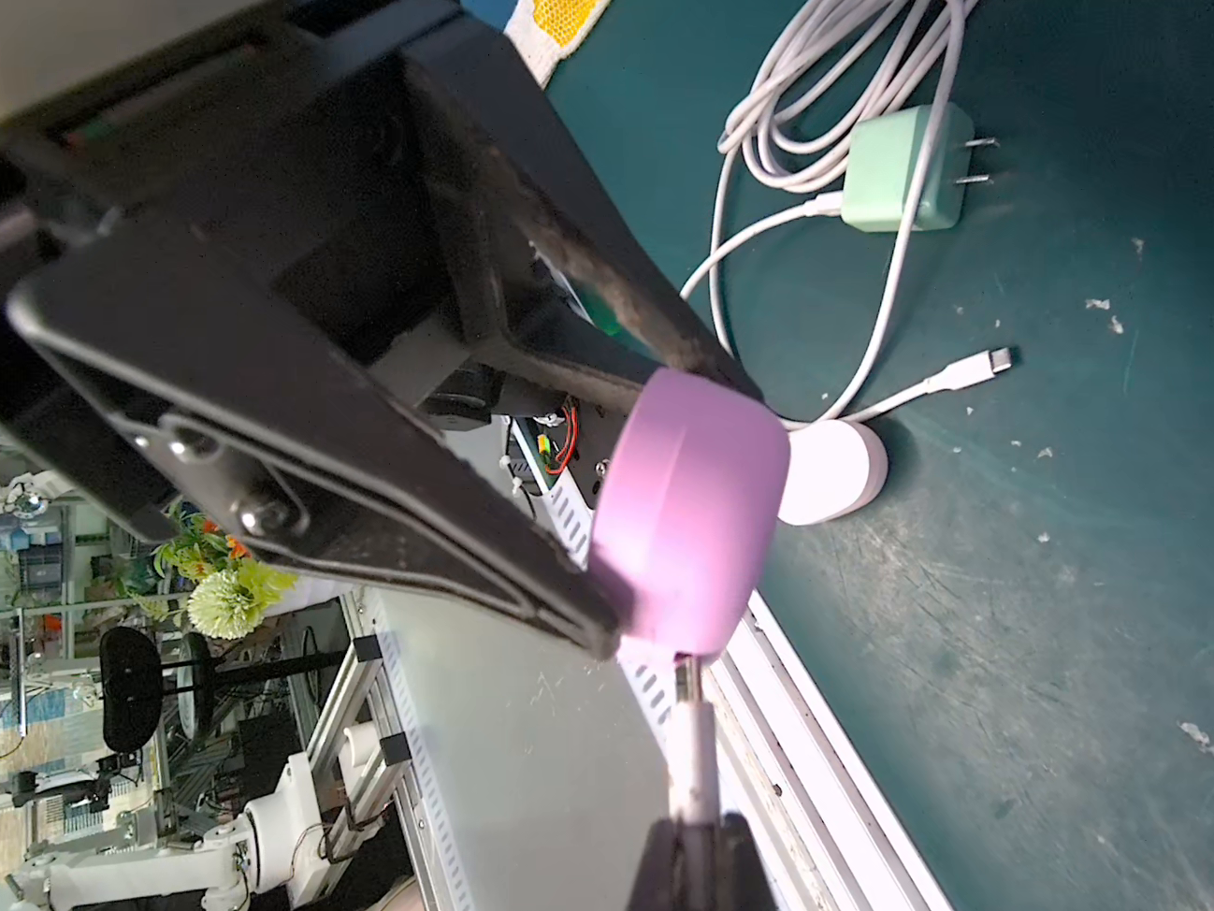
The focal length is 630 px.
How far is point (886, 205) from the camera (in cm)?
26.7
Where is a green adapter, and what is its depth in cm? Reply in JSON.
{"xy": [904, 173], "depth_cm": 26.1}
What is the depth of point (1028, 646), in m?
0.255
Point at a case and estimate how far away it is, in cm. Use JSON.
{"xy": [691, 503], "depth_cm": 8.7}
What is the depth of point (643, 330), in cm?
11.3
